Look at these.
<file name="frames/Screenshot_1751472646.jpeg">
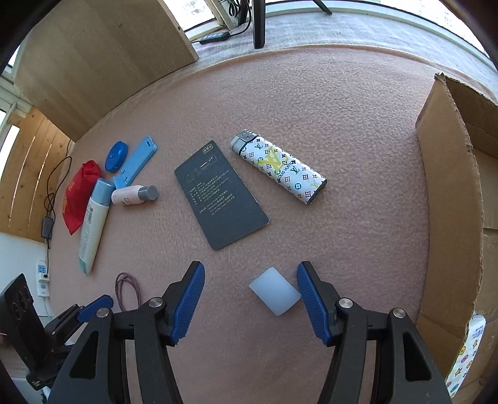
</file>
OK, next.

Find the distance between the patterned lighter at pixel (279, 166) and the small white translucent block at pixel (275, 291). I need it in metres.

0.085 m

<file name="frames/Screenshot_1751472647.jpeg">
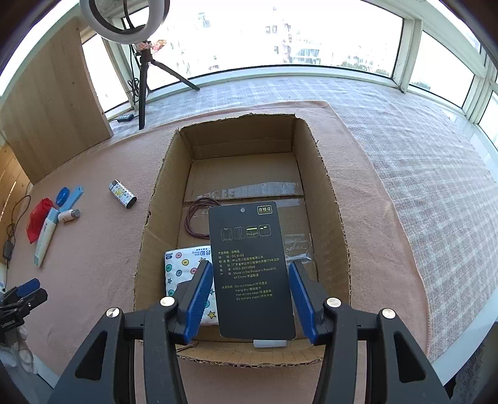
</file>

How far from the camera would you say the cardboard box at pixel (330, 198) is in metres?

0.161 m

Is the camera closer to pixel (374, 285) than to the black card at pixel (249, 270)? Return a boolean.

false

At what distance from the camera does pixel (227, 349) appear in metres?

0.140 m

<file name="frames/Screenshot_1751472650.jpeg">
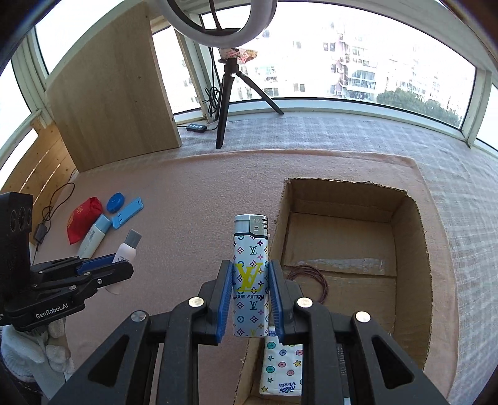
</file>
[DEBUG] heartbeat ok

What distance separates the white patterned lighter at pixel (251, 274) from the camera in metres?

0.115 m

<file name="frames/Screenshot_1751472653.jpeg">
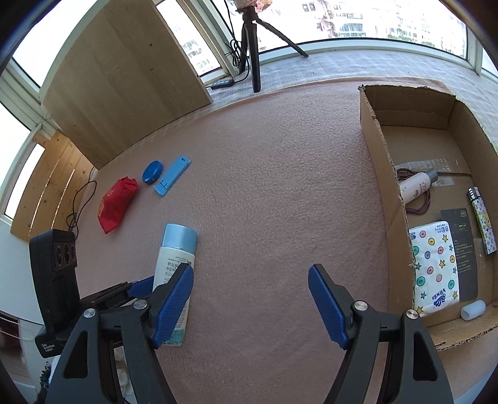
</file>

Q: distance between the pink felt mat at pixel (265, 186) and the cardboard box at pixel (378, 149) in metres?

0.137 m

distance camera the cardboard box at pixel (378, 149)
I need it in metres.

0.144 m

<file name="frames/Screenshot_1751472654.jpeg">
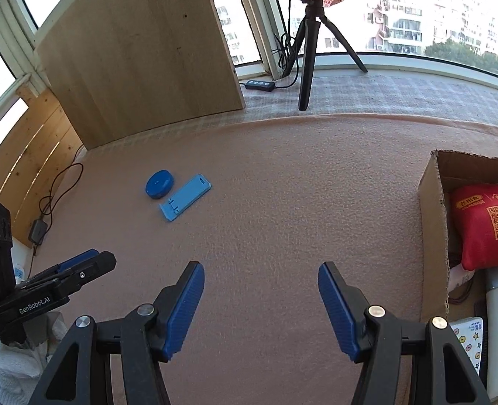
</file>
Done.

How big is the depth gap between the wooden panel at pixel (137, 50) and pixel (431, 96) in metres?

0.047 m

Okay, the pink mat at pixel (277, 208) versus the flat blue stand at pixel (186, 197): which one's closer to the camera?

the pink mat

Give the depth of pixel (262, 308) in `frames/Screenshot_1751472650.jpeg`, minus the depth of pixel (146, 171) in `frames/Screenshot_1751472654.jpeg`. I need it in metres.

-0.285 m

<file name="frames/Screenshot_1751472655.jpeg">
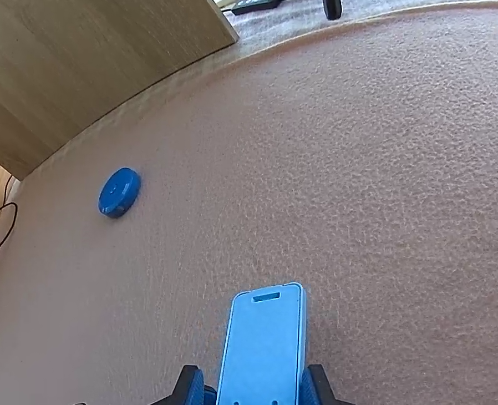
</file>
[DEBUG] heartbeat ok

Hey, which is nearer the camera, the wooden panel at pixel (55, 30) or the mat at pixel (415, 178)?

the mat

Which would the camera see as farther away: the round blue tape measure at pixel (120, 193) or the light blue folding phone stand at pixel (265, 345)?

the round blue tape measure

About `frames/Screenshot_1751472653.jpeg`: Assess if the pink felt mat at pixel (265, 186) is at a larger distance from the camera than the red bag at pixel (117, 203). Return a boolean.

false

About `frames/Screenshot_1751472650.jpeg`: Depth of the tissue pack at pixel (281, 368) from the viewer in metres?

0.133 m

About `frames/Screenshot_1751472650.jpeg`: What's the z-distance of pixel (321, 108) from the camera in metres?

0.421 m

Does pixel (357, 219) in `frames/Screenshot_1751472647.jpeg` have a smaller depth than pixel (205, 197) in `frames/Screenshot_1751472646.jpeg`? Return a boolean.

false

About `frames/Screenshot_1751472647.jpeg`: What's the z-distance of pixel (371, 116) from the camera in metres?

0.323 m

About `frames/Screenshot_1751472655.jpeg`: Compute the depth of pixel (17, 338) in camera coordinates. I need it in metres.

0.339 m

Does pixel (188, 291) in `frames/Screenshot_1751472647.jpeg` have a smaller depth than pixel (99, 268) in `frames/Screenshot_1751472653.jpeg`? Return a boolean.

true

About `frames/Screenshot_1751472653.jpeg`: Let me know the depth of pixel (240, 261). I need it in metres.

0.203 m

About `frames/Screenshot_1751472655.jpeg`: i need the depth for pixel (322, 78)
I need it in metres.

0.249 m

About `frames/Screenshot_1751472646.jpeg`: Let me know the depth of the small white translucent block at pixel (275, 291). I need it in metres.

0.115 m

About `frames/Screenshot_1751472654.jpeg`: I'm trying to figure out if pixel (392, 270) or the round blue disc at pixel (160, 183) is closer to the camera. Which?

pixel (392, 270)

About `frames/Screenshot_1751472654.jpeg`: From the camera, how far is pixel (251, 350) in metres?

0.186 m

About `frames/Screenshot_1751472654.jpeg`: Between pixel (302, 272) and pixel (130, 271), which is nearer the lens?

pixel (302, 272)

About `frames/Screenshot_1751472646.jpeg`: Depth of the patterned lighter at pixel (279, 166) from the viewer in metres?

0.132 m

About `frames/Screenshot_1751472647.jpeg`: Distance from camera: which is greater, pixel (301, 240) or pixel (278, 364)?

pixel (301, 240)

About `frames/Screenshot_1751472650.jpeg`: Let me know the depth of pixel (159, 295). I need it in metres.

0.231 m

